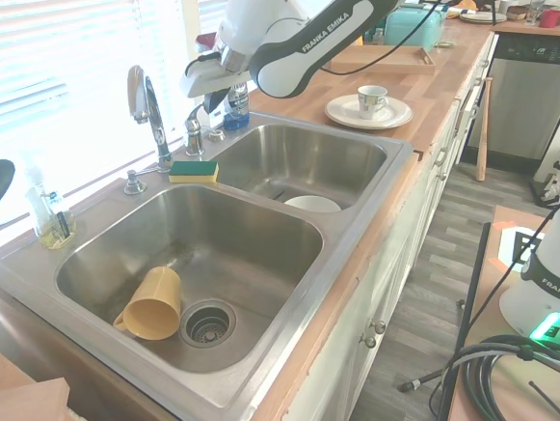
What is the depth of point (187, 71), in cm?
70.0
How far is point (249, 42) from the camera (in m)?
0.670
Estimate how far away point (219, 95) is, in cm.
82.7
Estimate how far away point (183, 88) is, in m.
0.736
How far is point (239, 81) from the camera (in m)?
0.812
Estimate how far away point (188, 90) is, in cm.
72.8
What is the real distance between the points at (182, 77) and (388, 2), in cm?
39.1
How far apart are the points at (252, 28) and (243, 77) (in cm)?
17.1
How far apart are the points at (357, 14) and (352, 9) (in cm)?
1.0
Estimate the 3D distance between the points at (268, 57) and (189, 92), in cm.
20.7
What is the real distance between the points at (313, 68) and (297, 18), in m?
0.112
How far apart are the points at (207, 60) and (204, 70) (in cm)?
2.0
